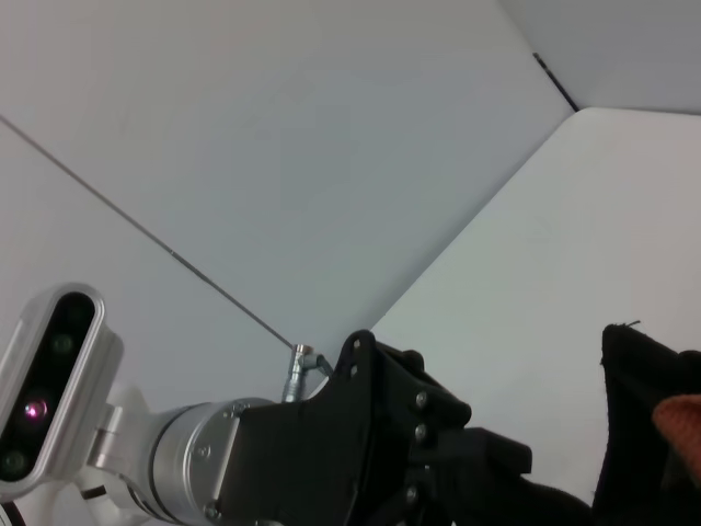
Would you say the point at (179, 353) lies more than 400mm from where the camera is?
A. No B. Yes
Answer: B
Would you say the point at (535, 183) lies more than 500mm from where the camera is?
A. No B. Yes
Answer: B
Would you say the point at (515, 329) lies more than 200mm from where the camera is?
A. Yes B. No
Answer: A
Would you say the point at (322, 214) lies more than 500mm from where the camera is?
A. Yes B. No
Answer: A
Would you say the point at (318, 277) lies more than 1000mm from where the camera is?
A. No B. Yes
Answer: A
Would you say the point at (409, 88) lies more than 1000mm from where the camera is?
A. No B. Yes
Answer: A
